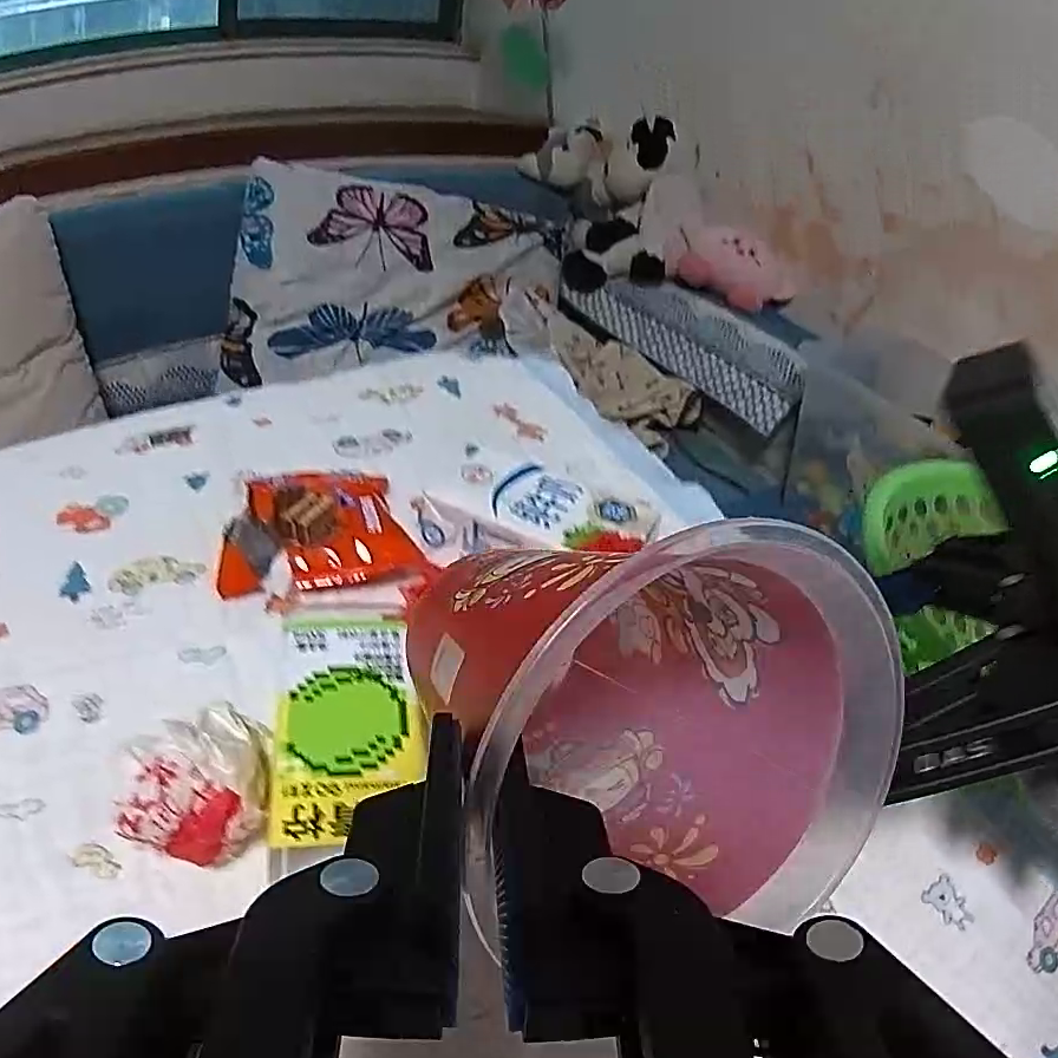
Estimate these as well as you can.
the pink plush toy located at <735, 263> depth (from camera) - 1.14 metres
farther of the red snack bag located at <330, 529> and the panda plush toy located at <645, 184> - The panda plush toy
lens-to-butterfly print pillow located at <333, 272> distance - 1.08 metres
